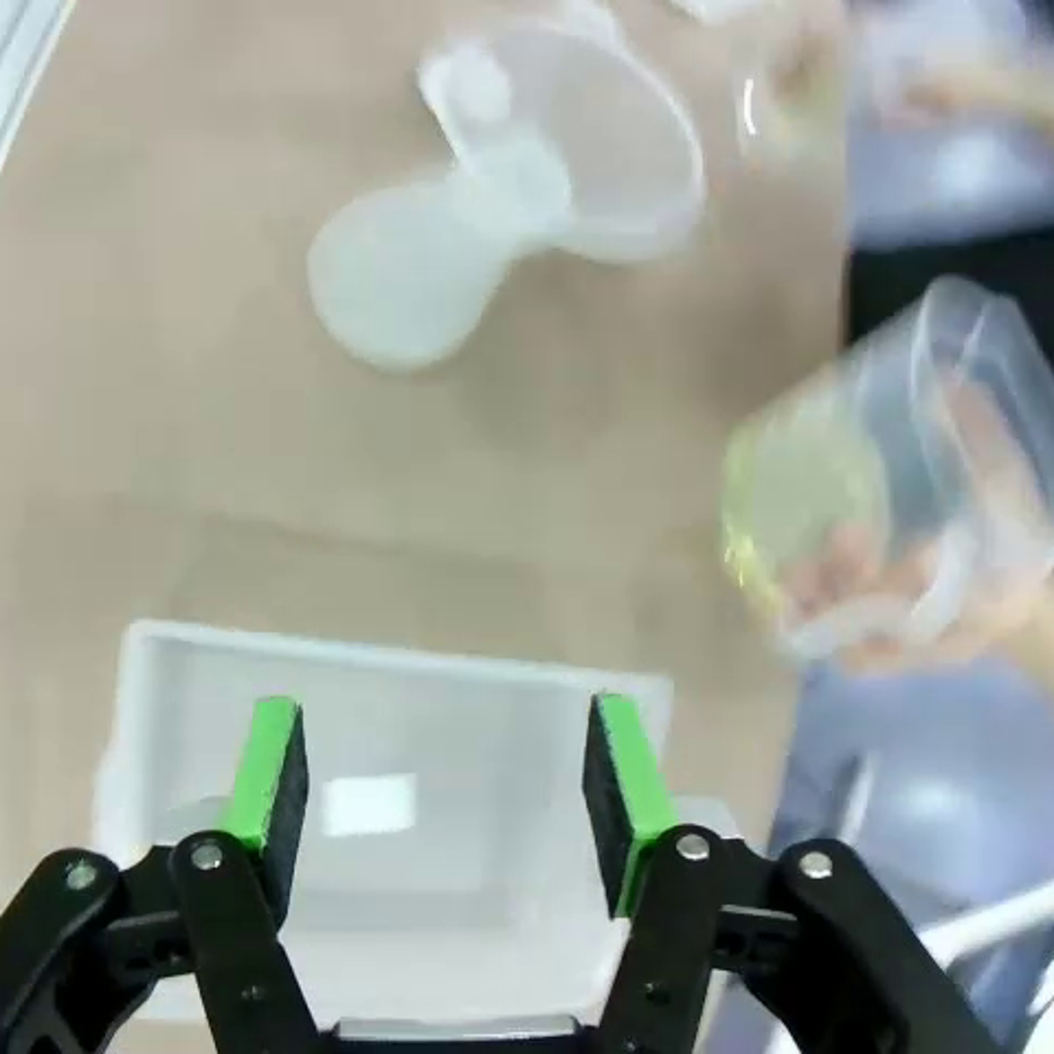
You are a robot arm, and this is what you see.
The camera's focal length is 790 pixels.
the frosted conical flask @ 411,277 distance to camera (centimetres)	44
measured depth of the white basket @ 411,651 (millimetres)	456
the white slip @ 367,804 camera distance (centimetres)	45
